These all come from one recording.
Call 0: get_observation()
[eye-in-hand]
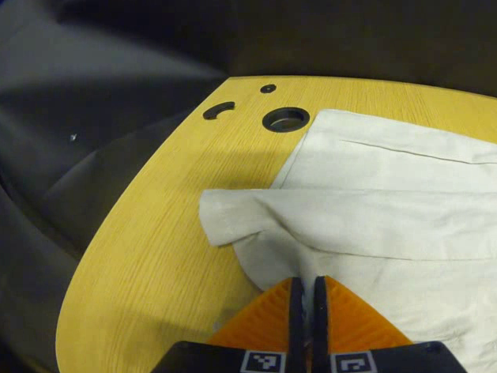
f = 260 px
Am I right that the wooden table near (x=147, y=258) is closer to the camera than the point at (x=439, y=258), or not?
no
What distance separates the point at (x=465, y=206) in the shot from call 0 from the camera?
Its depth is about 14.0 cm.
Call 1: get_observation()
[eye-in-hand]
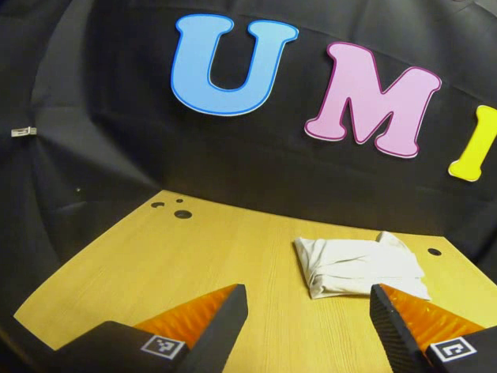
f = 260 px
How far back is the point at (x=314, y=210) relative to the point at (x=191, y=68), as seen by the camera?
The point at (x=314, y=210) sits 18.7 cm further back.
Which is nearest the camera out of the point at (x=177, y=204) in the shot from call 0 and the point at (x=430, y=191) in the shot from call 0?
The point at (x=430, y=191) in the shot from call 0 is closer.
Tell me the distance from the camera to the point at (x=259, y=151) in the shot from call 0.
Maybe 25.9 cm.
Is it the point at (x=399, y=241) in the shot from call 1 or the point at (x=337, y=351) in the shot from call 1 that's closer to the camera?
The point at (x=337, y=351) in the shot from call 1 is nearer the lens.
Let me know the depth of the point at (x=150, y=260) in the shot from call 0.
Somewhere near 19.6 cm.
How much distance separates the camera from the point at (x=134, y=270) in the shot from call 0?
Somewhere near 19.2 cm.
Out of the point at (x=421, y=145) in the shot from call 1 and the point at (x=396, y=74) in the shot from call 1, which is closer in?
Closer: the point at (x=396, y=74) in the shot from call 1
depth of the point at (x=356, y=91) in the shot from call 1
The camera is 57.0 cm from the point at (x=356, y=91) in the shot from call 1.
